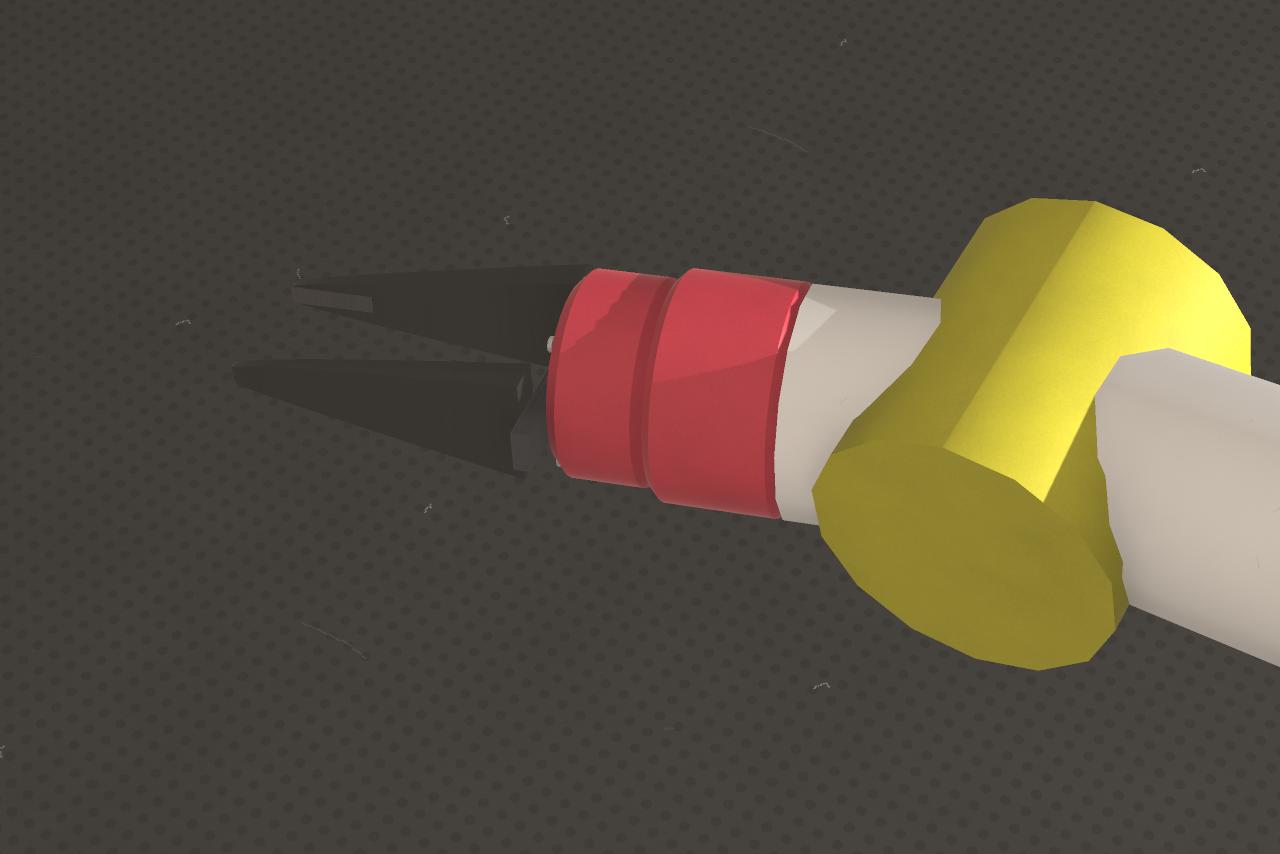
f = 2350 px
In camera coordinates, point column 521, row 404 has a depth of 0.697 m.
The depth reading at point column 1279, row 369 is 1.058 m.
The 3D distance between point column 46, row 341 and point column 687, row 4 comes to 0.368 m.
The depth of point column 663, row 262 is 1.099 m.
